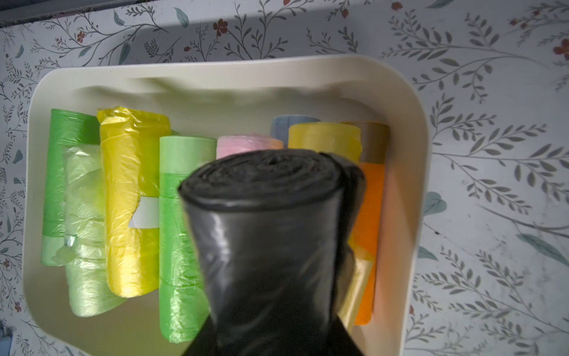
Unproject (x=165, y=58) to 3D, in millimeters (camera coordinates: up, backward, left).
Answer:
(138, -254, 140)

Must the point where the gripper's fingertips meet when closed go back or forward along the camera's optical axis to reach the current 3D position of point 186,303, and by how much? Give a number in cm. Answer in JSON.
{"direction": "forward", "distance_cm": 5.2}

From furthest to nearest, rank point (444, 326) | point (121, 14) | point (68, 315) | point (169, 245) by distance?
1. point (121, 14)
2. point (68, 315)
3. point (444, 326)
4. point (169, 245)

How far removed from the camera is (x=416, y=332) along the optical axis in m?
0.18

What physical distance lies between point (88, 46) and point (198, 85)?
25.9 centimetres

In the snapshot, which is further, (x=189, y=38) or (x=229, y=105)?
(x=189, y=38)

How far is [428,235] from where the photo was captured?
175 mm

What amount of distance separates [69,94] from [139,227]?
176mm

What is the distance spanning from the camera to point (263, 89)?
16.5 centimetres

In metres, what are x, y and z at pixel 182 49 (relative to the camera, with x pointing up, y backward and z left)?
(0.145, -0.247, 0.115)

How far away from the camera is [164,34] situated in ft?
0.83

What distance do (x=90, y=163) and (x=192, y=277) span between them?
12.3 cm

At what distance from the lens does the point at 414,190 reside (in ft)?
0.39

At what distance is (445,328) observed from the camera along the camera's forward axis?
17.2 cm

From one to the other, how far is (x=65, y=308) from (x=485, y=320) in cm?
41.6

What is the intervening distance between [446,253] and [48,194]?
0.38 metres

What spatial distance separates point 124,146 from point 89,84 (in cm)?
11.7

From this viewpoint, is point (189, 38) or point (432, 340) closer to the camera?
point (432, 340)

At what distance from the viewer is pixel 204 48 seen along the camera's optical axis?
0.781 feet

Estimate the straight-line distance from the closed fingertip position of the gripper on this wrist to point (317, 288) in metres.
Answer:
0.05

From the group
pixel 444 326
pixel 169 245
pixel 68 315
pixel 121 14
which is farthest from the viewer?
pixel 121 14

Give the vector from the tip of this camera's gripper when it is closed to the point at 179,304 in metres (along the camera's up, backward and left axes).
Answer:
(-0.039, -0.053, 0.072)

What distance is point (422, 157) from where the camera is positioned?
0.368ft

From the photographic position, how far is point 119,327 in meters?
0.22

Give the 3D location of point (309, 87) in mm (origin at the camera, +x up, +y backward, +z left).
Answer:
(61, -148, -25)

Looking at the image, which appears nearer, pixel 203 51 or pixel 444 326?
pixel 444 326

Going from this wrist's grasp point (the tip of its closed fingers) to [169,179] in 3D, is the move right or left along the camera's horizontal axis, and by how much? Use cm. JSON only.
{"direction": "left", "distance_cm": 7.8}
